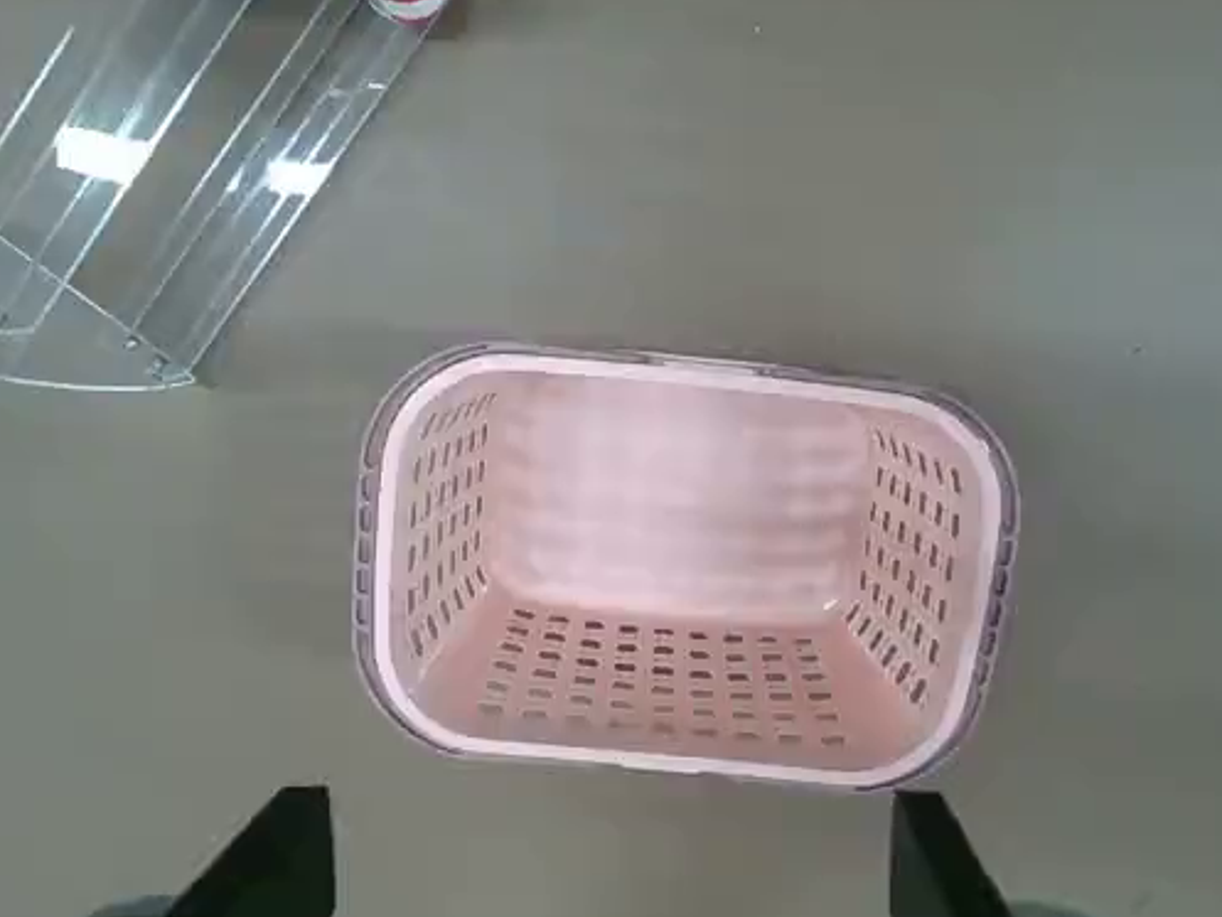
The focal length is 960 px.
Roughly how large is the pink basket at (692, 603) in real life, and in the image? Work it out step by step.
Physical size ≈ 30.0 cm
Edge pixels: (354, 537), (1006, 593)
Size in the image = √((1006 - 354)² + (593 - 537)²) = 654 px
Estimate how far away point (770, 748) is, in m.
0.482
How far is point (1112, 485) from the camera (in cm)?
61.2
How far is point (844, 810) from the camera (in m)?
0.658
